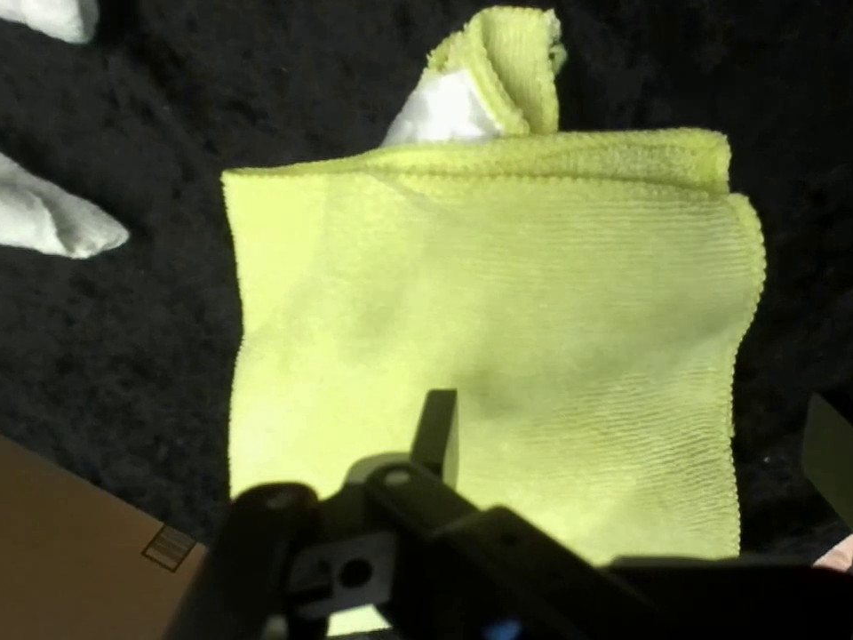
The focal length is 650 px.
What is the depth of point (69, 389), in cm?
24.4
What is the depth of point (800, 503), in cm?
22.6
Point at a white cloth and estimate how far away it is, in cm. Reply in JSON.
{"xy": [4, 207], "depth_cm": 18.1}
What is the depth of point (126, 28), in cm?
18.3
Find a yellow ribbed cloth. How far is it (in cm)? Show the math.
Position in the image: (522, 269)
Edge pixels: (236, 255), (756, 303)
Apparent size = √((756 − 236)² + (303 − 255)²) = 522 px
Actual size ≈ 14.7 cm
Distance = focal length × actual size ÷ apparent size = 650 × 14.7 ÷ 522 = 18.3 cm
